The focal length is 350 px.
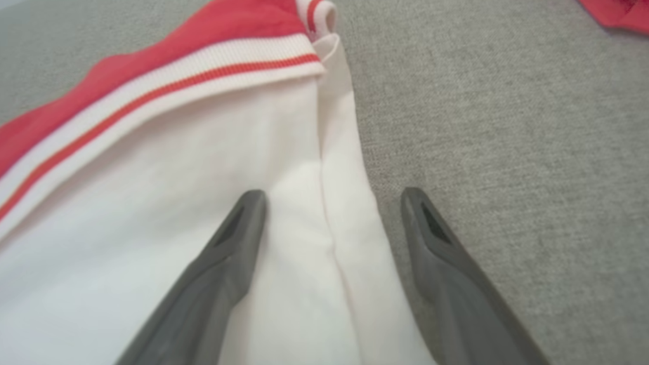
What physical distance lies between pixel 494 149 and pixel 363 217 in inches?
1.71

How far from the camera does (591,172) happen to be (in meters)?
0.089

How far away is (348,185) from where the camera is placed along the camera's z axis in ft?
0.332

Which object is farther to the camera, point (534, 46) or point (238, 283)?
point (534, 46)

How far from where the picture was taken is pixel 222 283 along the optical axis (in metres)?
0.078

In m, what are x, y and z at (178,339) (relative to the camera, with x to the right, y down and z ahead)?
(-0.026, 0.029, 0.066)

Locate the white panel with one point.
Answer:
[107,227]

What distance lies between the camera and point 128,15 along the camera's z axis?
0.193 metres

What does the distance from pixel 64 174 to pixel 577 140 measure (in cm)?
13.9

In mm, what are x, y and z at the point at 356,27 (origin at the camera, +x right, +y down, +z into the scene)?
(13, -64, 139)

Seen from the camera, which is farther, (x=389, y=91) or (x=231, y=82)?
(x=389, y=91)

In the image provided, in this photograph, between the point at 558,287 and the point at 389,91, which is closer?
the point at 558,287

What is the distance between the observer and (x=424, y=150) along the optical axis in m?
0.103

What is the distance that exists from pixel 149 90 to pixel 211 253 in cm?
4.4

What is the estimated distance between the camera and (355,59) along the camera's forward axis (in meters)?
0.129

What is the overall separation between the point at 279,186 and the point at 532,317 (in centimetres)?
7.3

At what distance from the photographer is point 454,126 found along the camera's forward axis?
10.5 centimetres

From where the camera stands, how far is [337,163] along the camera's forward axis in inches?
4.12
